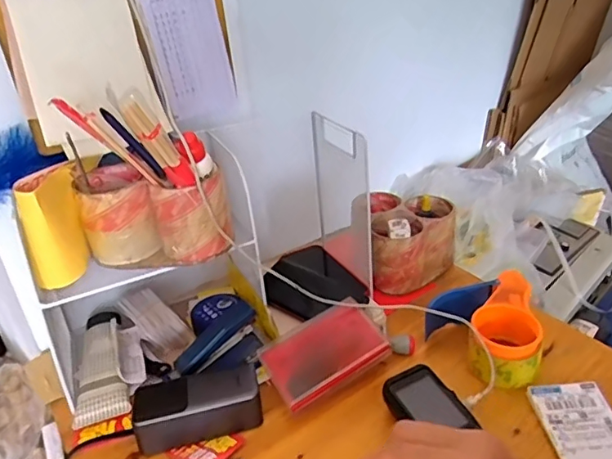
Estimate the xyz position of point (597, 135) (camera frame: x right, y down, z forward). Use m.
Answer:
(1.082, -0.347, 1.827)

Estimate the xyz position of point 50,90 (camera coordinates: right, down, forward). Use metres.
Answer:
(-0.271, -0.148, 0.552)

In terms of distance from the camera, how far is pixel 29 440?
32.13 inches

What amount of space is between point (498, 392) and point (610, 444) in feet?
0.379

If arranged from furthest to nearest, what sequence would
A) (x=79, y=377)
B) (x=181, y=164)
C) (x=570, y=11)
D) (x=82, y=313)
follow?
(x=570, y=11) > (x=82, y=313) > (x=79, y=377) > (x=181, y=164)

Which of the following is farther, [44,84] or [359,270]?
[359,270]

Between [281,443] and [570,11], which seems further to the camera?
[570,11]

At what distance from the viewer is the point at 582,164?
5.520ft

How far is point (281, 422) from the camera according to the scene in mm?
562

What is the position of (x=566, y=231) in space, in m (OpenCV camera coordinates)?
(0.644, 0.006, 1.237)

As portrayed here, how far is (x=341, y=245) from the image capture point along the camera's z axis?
0.812 meters

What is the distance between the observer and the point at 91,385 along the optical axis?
61.9 cm

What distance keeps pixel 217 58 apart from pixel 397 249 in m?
0.373

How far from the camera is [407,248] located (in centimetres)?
70.6

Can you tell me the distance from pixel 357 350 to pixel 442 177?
2.758 ft

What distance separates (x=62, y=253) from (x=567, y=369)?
572 millimetres

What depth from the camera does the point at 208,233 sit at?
0.564m

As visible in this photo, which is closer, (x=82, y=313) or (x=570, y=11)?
(x=82, y=313)

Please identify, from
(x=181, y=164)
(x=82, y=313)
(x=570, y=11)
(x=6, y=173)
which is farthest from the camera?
(x=570, y=11)

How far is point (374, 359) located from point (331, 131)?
1.053 feet

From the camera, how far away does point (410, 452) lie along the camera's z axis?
282 millimetres

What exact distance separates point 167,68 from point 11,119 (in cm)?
19.6

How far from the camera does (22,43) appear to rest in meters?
0.540
